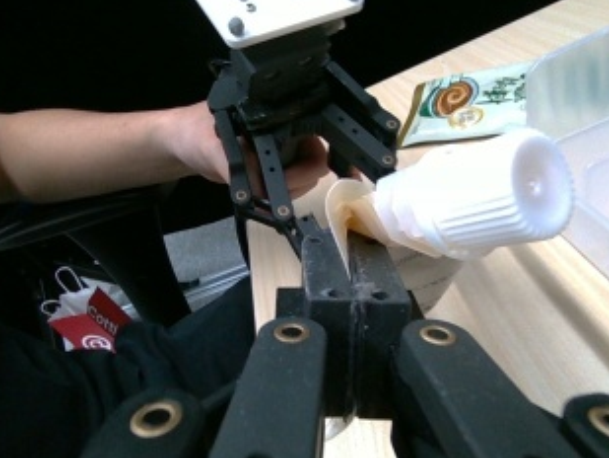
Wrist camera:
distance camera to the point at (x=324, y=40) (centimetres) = 21.3
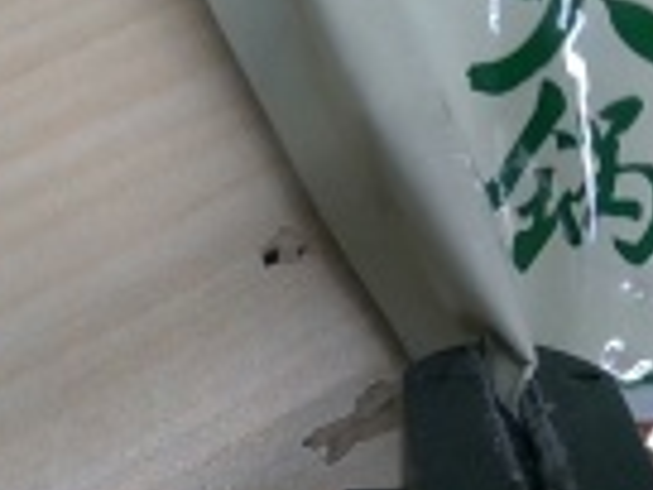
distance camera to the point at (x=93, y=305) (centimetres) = 12.8
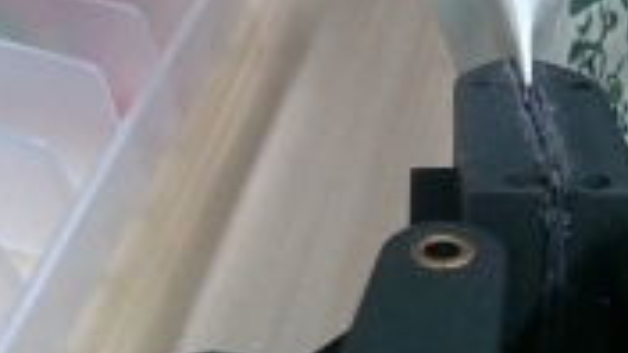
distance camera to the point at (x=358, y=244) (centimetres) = 25.2
